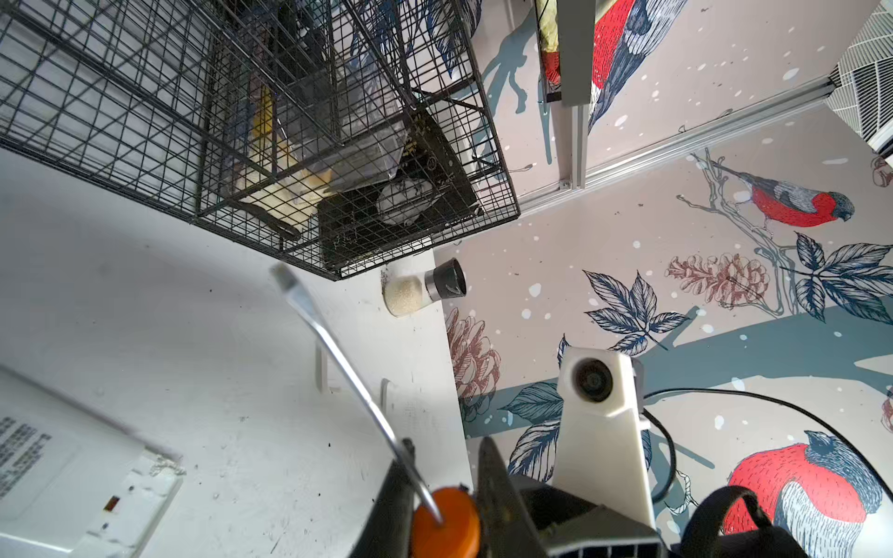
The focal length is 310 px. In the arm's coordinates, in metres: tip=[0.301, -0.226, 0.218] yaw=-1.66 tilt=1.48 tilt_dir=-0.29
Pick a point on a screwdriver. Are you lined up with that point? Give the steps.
Screwdriver: pixel (445, 524)
Going straight down, the gripper lands at: (30, 543)
Offset right in the picture ~ -0.016 m (measured in the arm's xy plane; from this camera angle, the point appears right of the landing spot)
Offset up in the picture ~ -0.021 m (measured in the arm's xy plane; from this camera angle, the point appears above the landing spot)
Picture right, in the arm's axes = (cos(yaw), sin(yaw)) = (cos(-1.66), sin(-1.66)) = (-0.089, -0.996)
Picture up, in the arm's axes = (-sin(yaw), cos(yaw)) = (0.996, -0.089)
Move = offset right * picture right + offset up * picture up = -0.016 * (-0.089, -0.996) + (-0.021) * (0.996, -0.089) = (-0.019, 0.018) m
Target = tip + move = (0.301, -0.226) + (-0.019, 0.018) = (0.282, -0.208) m
Distance to move = sqrt((-0.019)**2 + 0.018**2) = 0.026 m
Lined up (within 0.02 m)? 0.026 >= 0.02, so no
